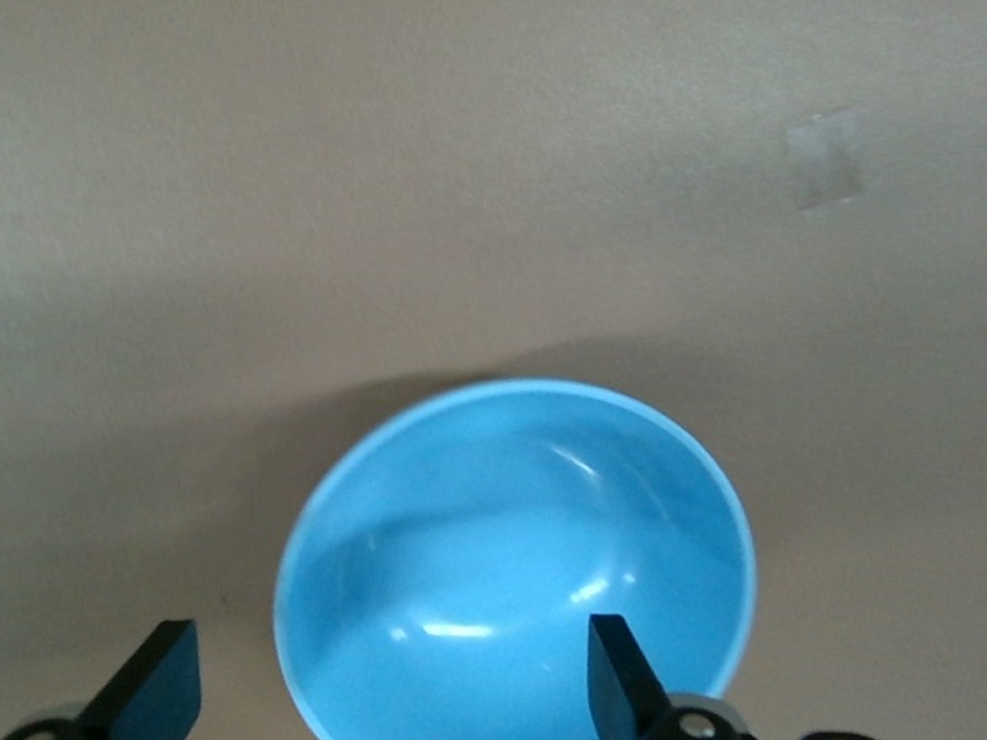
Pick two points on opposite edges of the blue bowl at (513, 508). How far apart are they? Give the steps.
Actual span ≈ 13.2 cm
Opposite edges: (278, 585), (754, 585)
Span in pixels = 754 − 278 = 476 px
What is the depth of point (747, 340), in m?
0.23
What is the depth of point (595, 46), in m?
0.21
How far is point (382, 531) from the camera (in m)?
0.22
